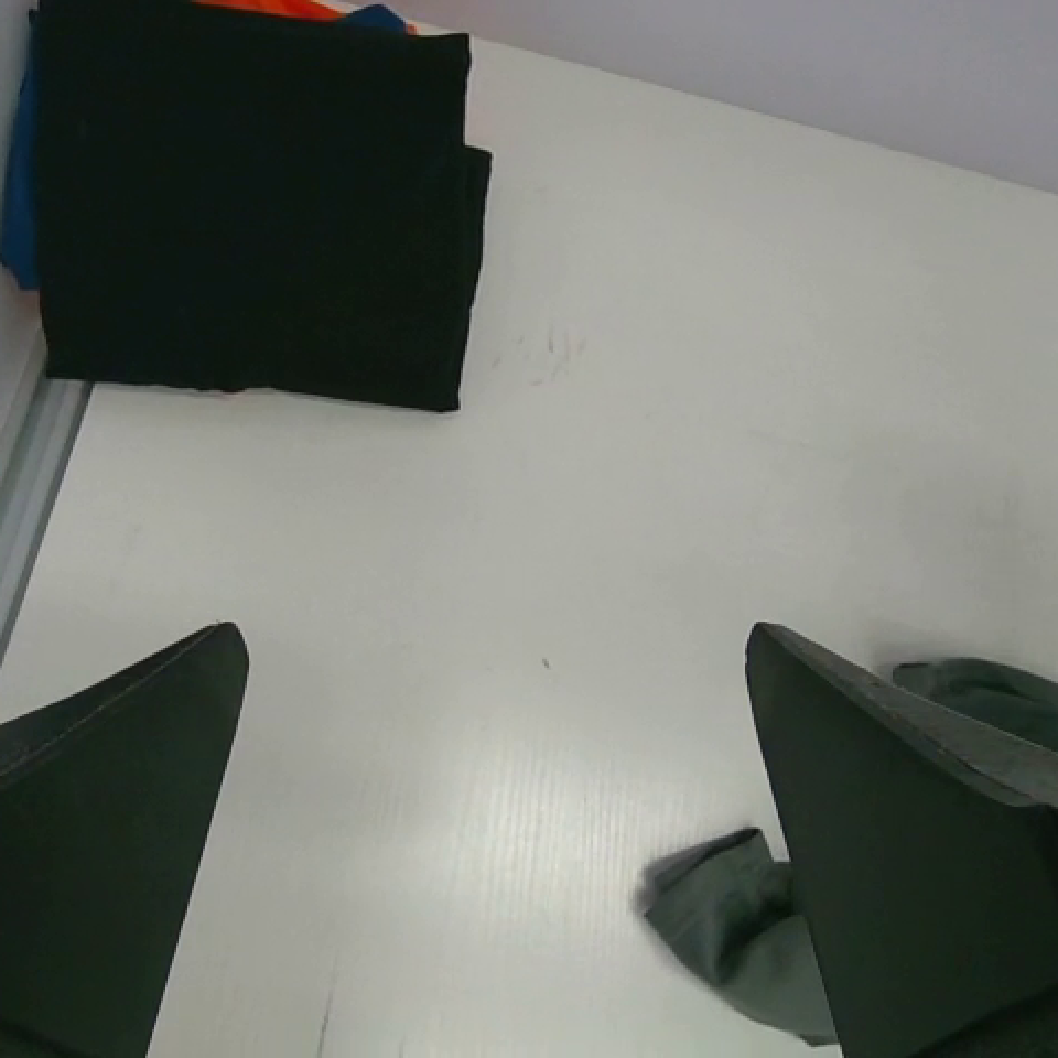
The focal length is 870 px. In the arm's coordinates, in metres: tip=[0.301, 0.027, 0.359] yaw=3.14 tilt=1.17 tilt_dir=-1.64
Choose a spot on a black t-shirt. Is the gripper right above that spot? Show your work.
Black t-shirt: at (256, 199)
Spot straight below the gripper: (408, 747)
Offset right in the picture ≈ -0.095 m
Offset up in the picture ≈ 0.294 m
Picture right, in the arm's axes = (cos(yaw), sin(yaw)) = (cos(3.14), sin(3.14)) = (-1.000, 0.002)
Picture up, in the arm's axes = (-sin(yaw), cos(yaw)) = (-0.002, -1.000)
Move = offset right × picture right + offset up × picture up = -0.095 × (-1.000, 0.002) + 0.294 × (-0.002, -1.000) = (0.094, -0.294) m
Goal = tip + move = (0.301, 0.027) + (0.094, -0.294) = (0.395, -0.267) m
Distance to move = √(0.094² + (-0.294)²) = 0.309 m
Lined up (within 0.02 m)? 0.309 ≥ 0.02, so no
